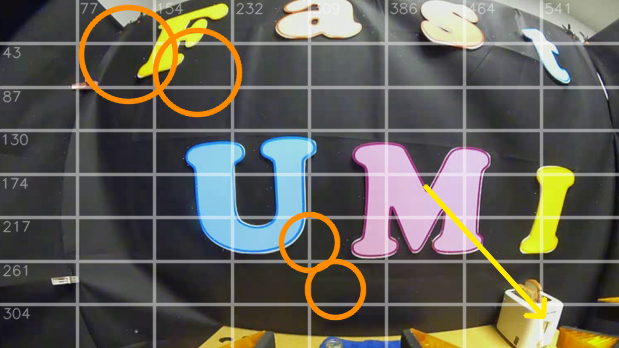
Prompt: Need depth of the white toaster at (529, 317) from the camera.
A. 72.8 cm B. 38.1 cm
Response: B.

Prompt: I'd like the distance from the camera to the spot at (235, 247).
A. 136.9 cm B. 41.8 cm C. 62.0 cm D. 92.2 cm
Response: C.

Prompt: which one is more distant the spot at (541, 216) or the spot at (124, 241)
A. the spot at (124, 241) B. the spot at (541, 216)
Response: A.

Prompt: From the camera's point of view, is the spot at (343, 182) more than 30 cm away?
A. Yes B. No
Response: A.

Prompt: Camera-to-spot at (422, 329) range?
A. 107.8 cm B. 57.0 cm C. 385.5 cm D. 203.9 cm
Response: B.

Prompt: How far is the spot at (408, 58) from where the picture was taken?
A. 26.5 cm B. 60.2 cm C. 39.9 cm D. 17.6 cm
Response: B.

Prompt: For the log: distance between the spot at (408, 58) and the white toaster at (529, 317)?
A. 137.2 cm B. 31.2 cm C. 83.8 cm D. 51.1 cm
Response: C.

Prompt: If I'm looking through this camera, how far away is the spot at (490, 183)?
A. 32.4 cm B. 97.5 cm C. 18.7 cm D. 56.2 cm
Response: D.

